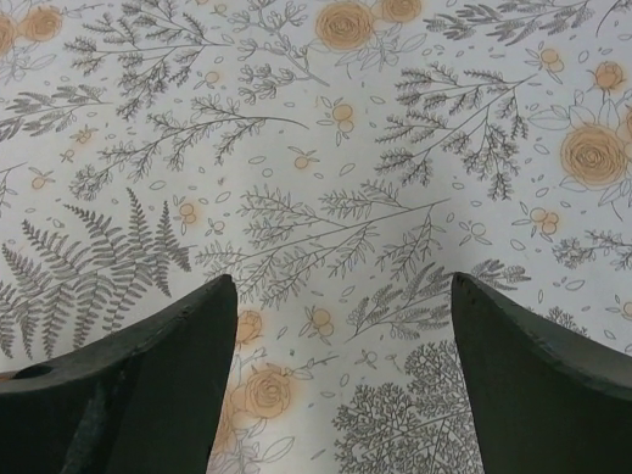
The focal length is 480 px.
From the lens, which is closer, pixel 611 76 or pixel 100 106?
pixel 611 76

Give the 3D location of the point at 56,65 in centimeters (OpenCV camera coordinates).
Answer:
(-18.4, -12.2, 34.6)

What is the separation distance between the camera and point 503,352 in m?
0.099

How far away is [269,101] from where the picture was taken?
0.316 meters

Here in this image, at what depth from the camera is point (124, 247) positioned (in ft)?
1.010

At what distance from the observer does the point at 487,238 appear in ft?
0.908

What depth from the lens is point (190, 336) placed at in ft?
0.353

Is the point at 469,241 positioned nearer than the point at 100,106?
Yes

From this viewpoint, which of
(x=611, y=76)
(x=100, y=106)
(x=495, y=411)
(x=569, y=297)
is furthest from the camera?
(x=100, y=106)

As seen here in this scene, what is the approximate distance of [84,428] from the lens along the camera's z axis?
6.7 centimetres

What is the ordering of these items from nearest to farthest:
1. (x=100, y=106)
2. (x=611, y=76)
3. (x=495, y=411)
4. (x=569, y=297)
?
1. (x=495, y=411)
2. (x=569, y=297)
3. (x=611, y=76)
4. (x=100, y=106)

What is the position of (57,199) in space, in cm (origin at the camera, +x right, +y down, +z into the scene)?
(-16.9, -2.5, 32.2)

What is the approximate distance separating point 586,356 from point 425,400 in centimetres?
19.7

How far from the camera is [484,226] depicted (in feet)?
0.913

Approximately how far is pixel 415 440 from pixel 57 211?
264 millimetres

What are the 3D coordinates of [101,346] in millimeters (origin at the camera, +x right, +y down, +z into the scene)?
(-41, 21, 93)

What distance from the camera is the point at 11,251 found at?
319mm

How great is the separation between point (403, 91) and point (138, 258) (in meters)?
0.199

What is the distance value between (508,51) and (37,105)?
1.062 feet

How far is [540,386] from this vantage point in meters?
0.080

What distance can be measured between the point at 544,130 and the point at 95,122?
29.6 cm

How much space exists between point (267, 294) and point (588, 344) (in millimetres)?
217

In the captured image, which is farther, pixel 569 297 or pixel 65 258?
pixel 65 258
